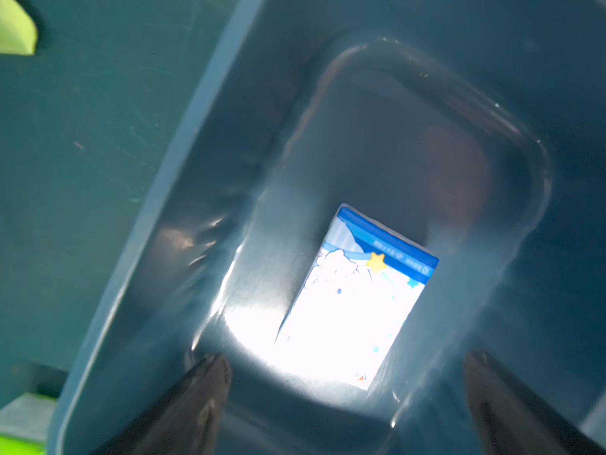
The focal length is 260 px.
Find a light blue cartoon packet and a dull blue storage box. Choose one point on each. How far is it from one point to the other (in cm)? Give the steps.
Light blue cartoon packet: pixel (371, 272), depth ≈ 12.3 cm
Dull blue storage box: pixel (510, 126), depth ≈ 14.0 cm
Gap in the image plane ≈ 10.2 cm
Depth gap = 14.0 − 12.3 = 1.7 cm
Distance = √(gap in the image plane² + depth gap²) = √(10.2² + 1.7²) = 10.3 cm
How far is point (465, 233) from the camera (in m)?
0.147
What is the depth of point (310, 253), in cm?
14.7
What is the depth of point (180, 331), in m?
0.140
